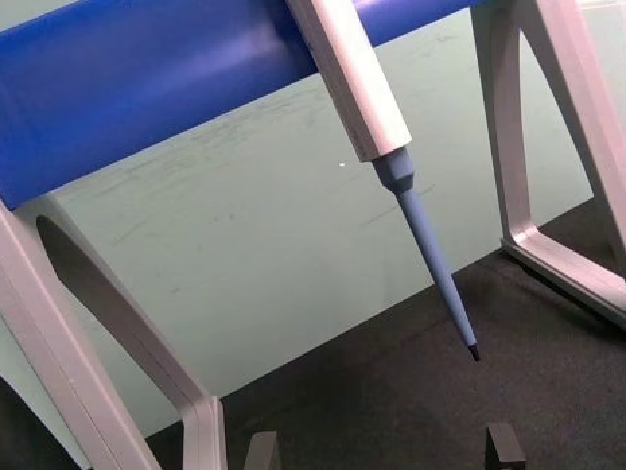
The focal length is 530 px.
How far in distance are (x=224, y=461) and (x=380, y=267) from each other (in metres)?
0.455

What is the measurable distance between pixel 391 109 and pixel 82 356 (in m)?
0.176

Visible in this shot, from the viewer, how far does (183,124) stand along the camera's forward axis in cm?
25.3

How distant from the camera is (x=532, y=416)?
0.908ft

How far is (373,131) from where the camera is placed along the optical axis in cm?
22.7

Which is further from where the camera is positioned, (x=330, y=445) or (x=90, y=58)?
(x=330, y=445)

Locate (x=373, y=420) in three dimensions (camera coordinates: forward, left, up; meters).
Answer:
(0.327, -0.038, -0.115)

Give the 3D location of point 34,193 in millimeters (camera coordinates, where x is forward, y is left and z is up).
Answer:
(249, 124, 19)

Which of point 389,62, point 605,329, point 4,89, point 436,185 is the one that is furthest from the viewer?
point 436,185

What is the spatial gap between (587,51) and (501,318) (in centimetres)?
18.2

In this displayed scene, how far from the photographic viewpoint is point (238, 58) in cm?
24.5

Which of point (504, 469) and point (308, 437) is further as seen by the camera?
point (308, 437)

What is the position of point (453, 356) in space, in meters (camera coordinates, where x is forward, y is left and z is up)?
(0.346, -0.093, -0.081)

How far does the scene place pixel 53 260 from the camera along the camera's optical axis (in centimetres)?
30.5

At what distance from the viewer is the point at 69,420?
249mm

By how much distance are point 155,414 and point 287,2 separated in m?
0.649

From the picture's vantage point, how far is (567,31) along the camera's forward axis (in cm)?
25.2

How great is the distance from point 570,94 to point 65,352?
10.63 inches

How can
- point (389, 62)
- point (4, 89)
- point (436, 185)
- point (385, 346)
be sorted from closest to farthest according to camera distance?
point (4, 89), point (385, 346), point (389, 62), point (436, 185)

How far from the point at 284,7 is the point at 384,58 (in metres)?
0.468

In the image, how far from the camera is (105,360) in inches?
27.40

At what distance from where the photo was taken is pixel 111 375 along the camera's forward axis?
70.5 centimetres

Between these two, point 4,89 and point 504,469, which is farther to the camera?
point 4,89
